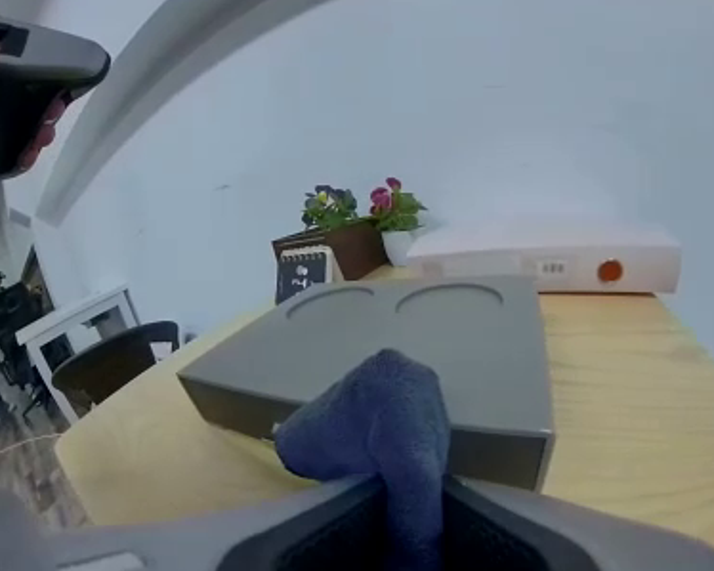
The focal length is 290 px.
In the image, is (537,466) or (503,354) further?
(503,354)

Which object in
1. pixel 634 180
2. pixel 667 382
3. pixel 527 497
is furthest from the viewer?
pixel 634 180

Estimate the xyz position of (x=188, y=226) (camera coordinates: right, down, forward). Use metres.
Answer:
(-0.566, -0.207, 0.941)

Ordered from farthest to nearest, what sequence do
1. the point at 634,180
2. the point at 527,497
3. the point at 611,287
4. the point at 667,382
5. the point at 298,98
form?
the point at 298,98
the point at 634,180
the point at 611,287
the point at 667,382
the point at 527,497

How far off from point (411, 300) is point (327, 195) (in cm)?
32.4

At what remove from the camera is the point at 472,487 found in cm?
7.5

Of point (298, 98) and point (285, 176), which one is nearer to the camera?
point (298, 98)

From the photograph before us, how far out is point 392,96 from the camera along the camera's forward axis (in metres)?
0.528

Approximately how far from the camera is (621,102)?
33.3 cm

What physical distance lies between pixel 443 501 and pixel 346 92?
0.685 metres

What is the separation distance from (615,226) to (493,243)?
199mm

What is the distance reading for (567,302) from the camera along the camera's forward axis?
0.853 feet

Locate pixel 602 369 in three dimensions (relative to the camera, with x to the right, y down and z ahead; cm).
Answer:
(17.4, 5.5, 15.3)

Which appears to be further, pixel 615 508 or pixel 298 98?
pixel 298 98

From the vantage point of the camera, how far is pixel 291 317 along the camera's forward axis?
254mm

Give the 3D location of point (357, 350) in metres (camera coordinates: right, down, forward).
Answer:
(0.000, 0.039, 0.171)

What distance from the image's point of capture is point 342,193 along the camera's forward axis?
20.02 inches

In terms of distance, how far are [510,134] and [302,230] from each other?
0.500 meters

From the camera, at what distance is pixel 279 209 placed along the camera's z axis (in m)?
0.739

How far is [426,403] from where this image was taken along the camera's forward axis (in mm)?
95

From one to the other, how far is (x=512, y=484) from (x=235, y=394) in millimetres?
157

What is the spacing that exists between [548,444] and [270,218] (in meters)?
0.781

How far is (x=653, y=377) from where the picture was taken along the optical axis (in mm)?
127
